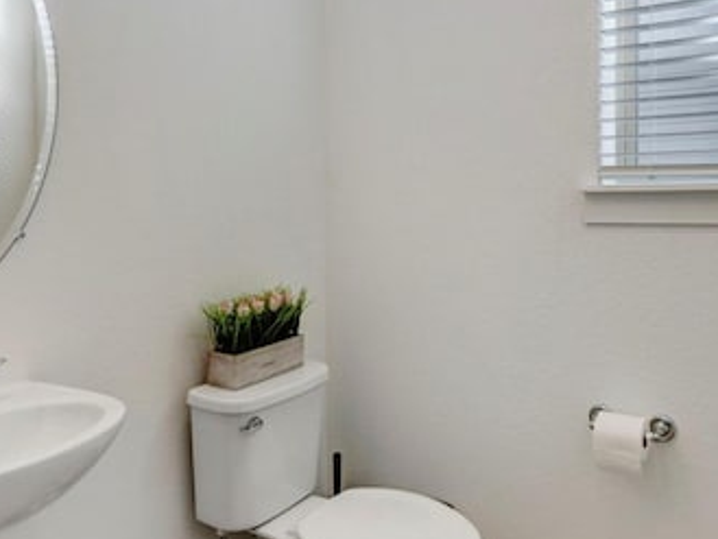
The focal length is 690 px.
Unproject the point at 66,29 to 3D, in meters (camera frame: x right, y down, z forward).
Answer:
(-0.63, -0.53, 1.54)

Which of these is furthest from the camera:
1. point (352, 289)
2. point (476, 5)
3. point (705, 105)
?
point (352, 289)

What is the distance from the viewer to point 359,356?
2282 mm

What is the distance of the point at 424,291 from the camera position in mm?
2106

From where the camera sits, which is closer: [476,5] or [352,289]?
[476,5]

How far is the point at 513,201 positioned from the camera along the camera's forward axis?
1.89 metres

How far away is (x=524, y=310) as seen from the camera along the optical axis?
1.92 m

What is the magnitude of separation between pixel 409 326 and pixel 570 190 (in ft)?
2.18

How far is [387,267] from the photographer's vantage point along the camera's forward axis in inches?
85.6

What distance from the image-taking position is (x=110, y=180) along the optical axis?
5.42ft

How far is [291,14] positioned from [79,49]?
2.39ft

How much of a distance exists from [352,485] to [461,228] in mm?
948

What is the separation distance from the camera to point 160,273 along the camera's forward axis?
1.78 meters

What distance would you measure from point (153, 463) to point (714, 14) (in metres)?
1.77

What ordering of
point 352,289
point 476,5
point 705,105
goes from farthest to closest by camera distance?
point 352,289 → point 476,5 → point 705,105

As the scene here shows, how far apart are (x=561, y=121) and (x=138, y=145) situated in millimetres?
1081

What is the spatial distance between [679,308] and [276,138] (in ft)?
4.02

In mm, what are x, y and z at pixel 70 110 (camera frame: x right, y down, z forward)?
(-628, -357, 1565)

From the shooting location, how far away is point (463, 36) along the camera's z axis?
1.93 metres

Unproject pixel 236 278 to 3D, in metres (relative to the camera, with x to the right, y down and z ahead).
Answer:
(-0.33, 0.02, 1.99)

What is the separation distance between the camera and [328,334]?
234cm

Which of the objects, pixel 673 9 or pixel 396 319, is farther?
pixel 396 319
